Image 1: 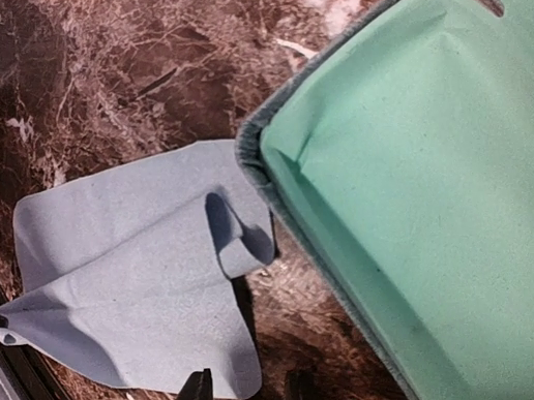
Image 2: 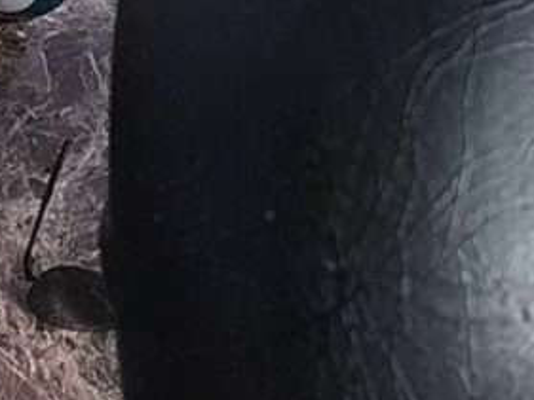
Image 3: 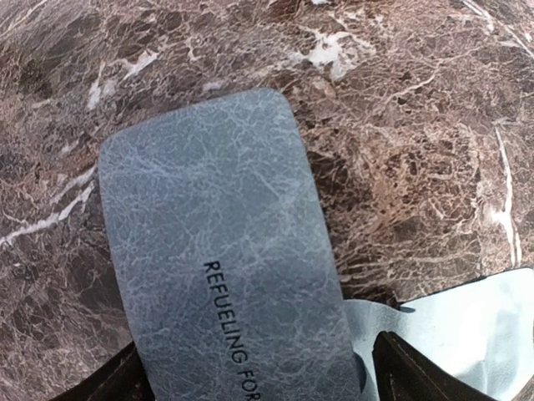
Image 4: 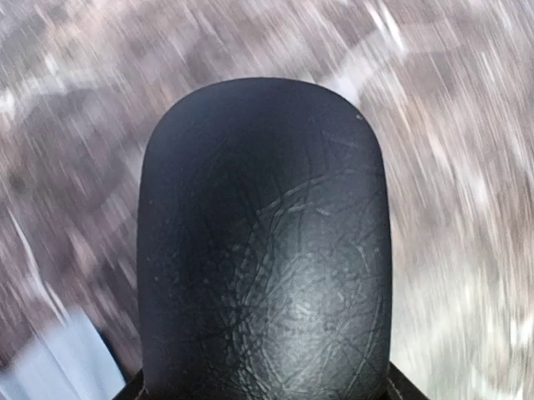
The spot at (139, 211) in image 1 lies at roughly 4 inches from the camera.
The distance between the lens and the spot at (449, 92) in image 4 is 5 inches.
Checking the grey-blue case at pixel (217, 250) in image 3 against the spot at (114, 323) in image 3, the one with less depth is the grey-blue case at pixel (217, 250) in image 3.
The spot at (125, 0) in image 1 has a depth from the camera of 4 inches.
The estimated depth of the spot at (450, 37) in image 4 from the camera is 6 inches.
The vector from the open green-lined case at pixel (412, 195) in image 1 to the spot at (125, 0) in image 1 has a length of 5 inches.
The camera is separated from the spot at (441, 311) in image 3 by 4 inches.
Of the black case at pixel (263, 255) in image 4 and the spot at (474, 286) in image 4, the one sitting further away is the spot at (474, 286) in image 4.
